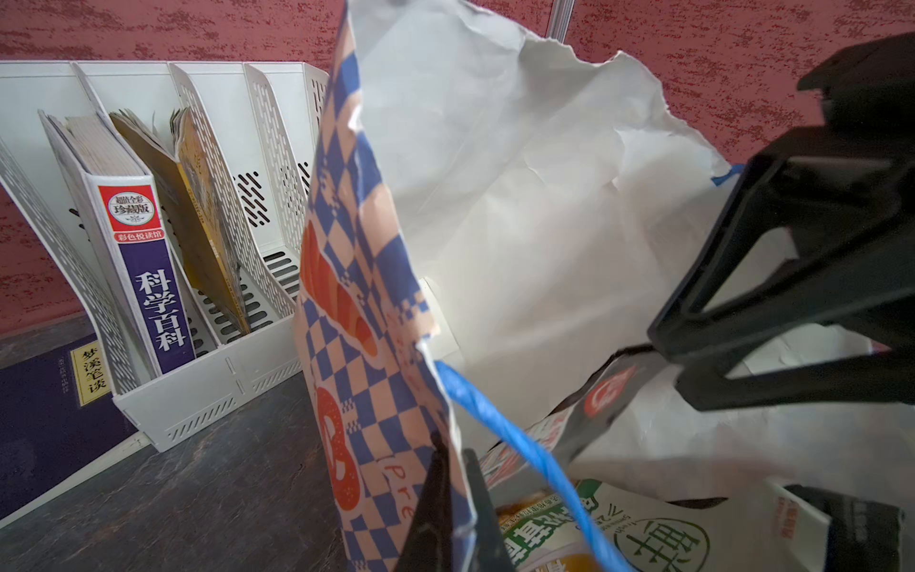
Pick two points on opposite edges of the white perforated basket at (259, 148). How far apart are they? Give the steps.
Actual size ~ 40.0 cm
Opposite edges: (163, 62), (163, 450)
Size in the image = 450 - 62 = 388 px
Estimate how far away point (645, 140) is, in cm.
19.2
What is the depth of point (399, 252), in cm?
7.7
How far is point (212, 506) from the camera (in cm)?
29.8
